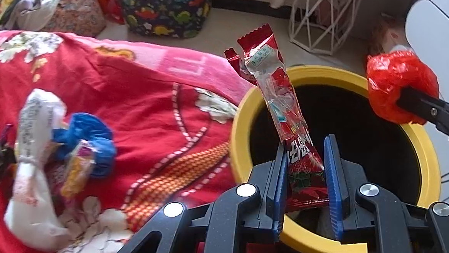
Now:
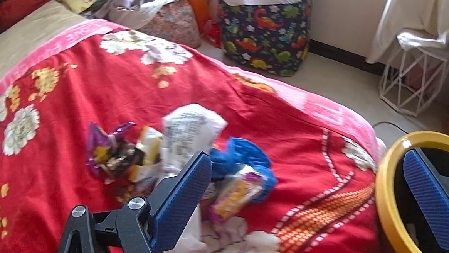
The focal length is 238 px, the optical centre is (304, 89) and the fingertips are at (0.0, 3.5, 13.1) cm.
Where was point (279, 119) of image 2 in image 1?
[131, 83]
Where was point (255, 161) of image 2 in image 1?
[96, 134]
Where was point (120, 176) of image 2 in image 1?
[2, 177]
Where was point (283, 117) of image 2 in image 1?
[134, 80]
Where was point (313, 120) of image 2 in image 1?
[163, 77]
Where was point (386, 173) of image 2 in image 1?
[237, 123]
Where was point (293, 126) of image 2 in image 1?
[144, 88]
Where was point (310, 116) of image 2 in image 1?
[161, 73]
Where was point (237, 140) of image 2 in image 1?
[79, 115]
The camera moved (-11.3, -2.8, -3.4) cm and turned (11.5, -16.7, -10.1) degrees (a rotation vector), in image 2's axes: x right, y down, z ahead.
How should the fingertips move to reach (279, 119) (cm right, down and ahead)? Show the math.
Same point in image 1: (131, 83)
Lens distortion: too large to triangulate
Depth ≈ 34.0 cm
Right of the camera = (x − centre x) × depth ÷ focal length = (279 − 304) × 34.0 ÷ 238 = -3.6 cm
Down from the camera = (y − centre y) × depth ÷ focal length = (119 − 89) × 34.0 ÷ 238 = 4.3 cm
From the fingertips = (right, down, depth) − fingertips = (-3.6, 4.3, 34.0) − (0.0, 3.5, 13.1) = (-3.6, 0.8, 20.9) cm
Would closing now pinch that exact spot? no
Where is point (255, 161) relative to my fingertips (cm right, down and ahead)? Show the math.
Same point in image 1: (96, 134)
Lens distortion: too large to triangulate
Depth ≈ 25.5 cm
Right of the camera ≈ -5.5 cm
Down from the camera ≈ 8.1 cm
From the fingertips = (right, down, depth) − fingertips = (-5.5, 8.1, 25.5) − (0.0, 3.5, 13.1) = (-5.5, 4.6, 12.4) cm
Would closing now pinch that exact spot? no
